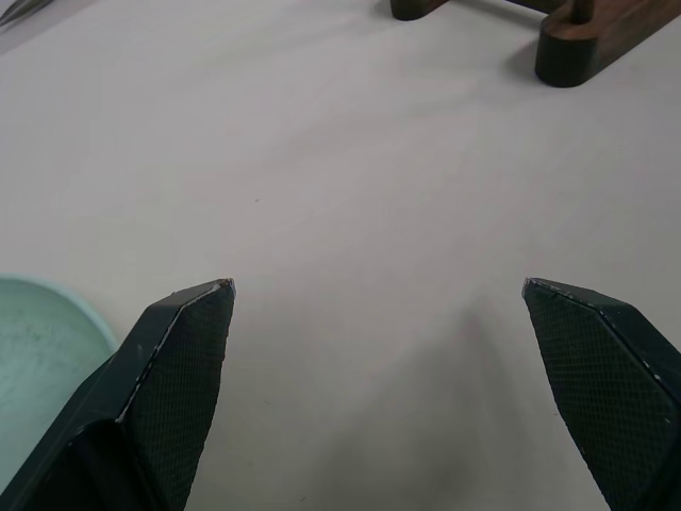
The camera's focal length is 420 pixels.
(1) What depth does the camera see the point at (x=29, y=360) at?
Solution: About 5.9 in.
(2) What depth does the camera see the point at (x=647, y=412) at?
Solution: About 2.4 in.
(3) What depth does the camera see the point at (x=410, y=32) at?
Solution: About 8.4 in.
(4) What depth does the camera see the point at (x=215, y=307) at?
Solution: About 3.5 in.
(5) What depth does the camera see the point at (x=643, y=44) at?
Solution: About 6.6 in.
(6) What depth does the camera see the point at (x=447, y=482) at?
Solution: About 3.8 in.
